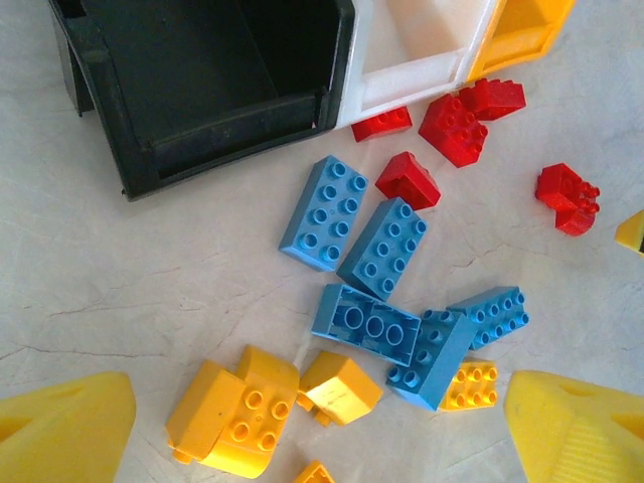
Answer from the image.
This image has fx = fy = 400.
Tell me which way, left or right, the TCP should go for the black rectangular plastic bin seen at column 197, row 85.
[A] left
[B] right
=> [A] left
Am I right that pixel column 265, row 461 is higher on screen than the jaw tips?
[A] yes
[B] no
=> [B] no
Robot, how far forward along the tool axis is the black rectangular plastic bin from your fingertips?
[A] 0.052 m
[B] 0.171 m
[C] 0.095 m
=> [B] 0.171 m
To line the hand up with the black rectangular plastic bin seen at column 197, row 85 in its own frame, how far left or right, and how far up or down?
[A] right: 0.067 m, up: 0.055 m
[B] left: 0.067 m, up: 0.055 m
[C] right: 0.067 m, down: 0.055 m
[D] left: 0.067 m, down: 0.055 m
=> [B] left: 0.067 m, up: 0.055 m
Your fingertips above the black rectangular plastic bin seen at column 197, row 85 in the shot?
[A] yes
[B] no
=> [B] no
